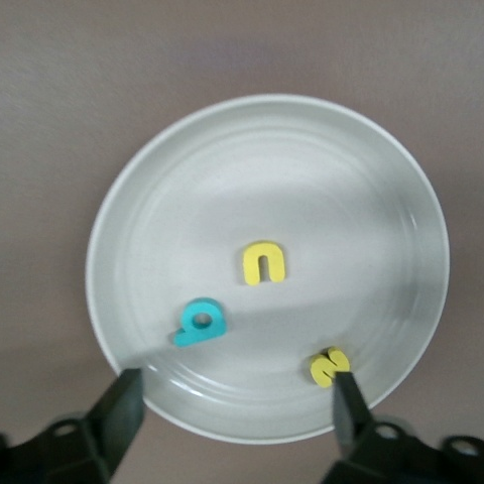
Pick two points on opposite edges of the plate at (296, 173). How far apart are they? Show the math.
Real span ≈ 19.6 cm
Opposite edges: (106, 356), (427, 180)
Span in the image = √((427 - 106)² + (356 - 180)²) = 366 px
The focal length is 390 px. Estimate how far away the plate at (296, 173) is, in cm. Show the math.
Depth = focal length × real span / span in the image = 390 × 19.6 / 366 = 20.9 cm
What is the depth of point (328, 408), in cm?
24.6
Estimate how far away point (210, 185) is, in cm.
21.6
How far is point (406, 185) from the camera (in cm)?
21.6
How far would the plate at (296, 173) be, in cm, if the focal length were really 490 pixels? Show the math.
Depth = focal length × real span / span in the image = 490 × 19.6 / 366 = 26.2 cm
